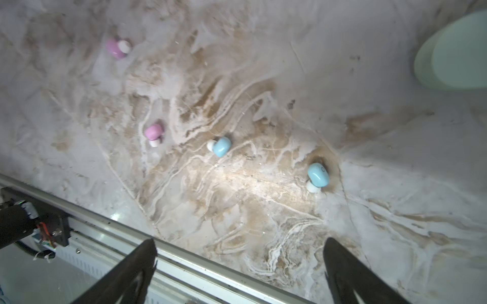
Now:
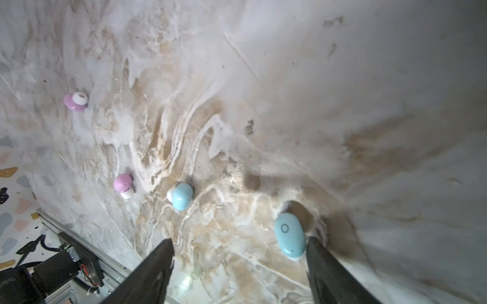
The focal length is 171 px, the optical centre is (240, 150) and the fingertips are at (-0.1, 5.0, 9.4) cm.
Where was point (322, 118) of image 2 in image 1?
[336, 106]
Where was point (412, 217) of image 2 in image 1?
[369, 165]
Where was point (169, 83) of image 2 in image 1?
[234, 60]
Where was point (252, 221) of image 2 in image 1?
[275, 168]
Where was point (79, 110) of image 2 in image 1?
[117, 56]
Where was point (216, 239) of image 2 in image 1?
[239, 183]
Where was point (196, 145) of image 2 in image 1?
[244, 110]
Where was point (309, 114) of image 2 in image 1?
[330, 103]
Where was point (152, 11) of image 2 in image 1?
[236, 6]
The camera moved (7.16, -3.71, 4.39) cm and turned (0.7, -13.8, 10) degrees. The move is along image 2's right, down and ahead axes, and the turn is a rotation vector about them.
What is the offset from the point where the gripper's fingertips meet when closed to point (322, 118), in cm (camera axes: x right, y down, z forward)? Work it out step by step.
Same point in image 1: (336, 106)
Lens distortion: small
Corrected for the turn = (336, 106) rotated by (-0.7, 13.8, -10) degrees = (388, 77)
Parallax in x = 388 - 322 = 66 px
Pixels from centre = 388 - 240 = 148 px
Depth = (focal length * move right - pixels from centre * move ahead) / parallax = (171 * 7.16 - 148 * 4.39) / 66 = (1224.36 - 649.72) / 66 = 574.64 / 66 = 8.7 cm
Right of the camera = (x - centre x) * depth / focal length = (322 - 240) * 8.7 / 171 = 4.2 cm
Down from the camera = (y - centre y) * depth / focal length = (118 - 150) * 8.7 / 171 = -1.6 cm
From the fingertips = (right, down, depth) - fingertips = (4.2, -1.6, 8.7) - (-0.1, 5.0, 9.4) = (4.3, -6.6, -0.7) cm
Between the fingers? no
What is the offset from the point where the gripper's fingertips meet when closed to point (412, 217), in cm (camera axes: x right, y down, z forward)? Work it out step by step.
Same point in image 1: (369, 165)
Lens distortion: small
Corrected for the turn = (369, 165) rotated by (-0.7, 13.8, -10) degrees = (451, 138)
Parallax in y = 138 - 217 = -79 px
Pixels from centre = 138 - 150 = -12 px
Depth = (focal length * move down - pixels from centre * move ahead) / parallax = (171 * (-3.71) - (-12) * 4.39) / (-79) = (-634.41 - (-52.68)) / (-79) = -581.73 / (-79) = 7.4 cm
Right of the camera: about 7.6 cm
Down from the camera: about 2.7 cm
From the fingertips = (right, down, depth) - fingertips = (7.6, 2.7, 7.4) - (-0.1, 5.0, 9.4) = (7.7, -2.3, -2.0) cm
Between the fingers? no
